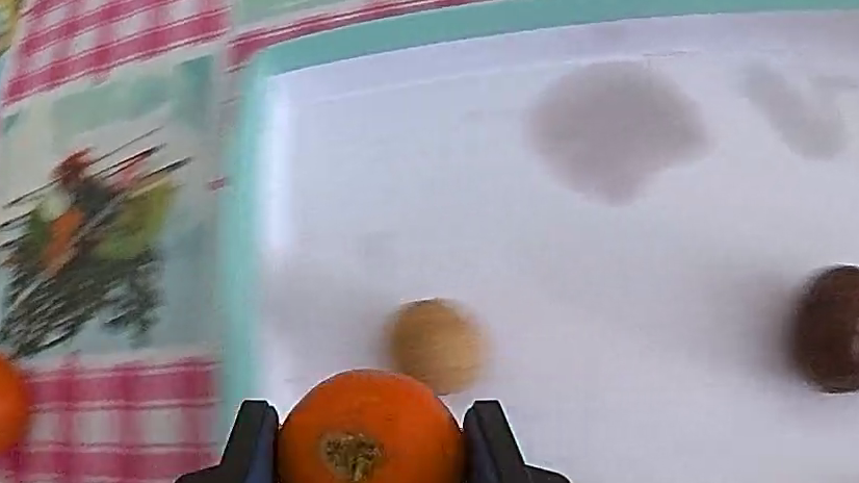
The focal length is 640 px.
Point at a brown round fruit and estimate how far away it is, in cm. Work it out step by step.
Pixel: (433, 340)
Opposite edges: (391, 317), (482, 368)
Apparent span = sqrt((482 - 391)**2 + (368 - 317)**2) = 104 px
Real span ~ 2.7 cm
Distance = focal length * real span / apparent span = 640 * 2.7 / 104 = 16.6 cm
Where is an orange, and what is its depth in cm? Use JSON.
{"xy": [369, 453], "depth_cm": 10.6}
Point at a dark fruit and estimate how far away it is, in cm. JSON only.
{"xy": [855, 340], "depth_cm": 12.7}
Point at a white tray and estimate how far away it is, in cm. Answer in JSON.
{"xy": [774, 144], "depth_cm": 17.6}
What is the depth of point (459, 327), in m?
0.161
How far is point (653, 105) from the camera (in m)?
0.191
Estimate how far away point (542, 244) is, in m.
0.185
